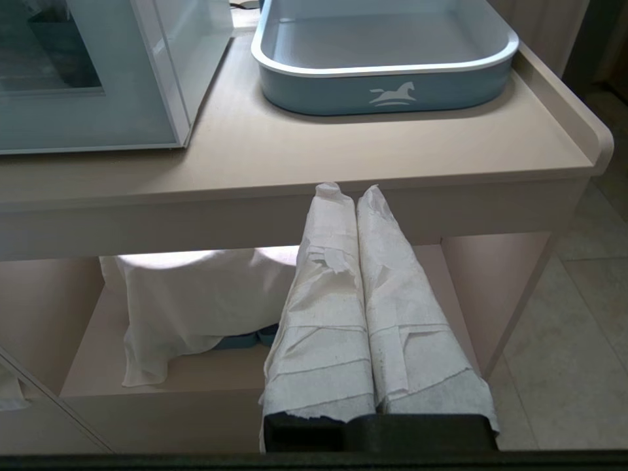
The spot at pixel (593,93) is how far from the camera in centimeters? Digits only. 212.0
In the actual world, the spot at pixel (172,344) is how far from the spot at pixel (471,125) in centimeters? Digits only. 65.4
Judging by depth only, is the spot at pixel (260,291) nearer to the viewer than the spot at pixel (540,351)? yes
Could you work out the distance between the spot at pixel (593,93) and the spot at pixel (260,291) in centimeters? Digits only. 218.7
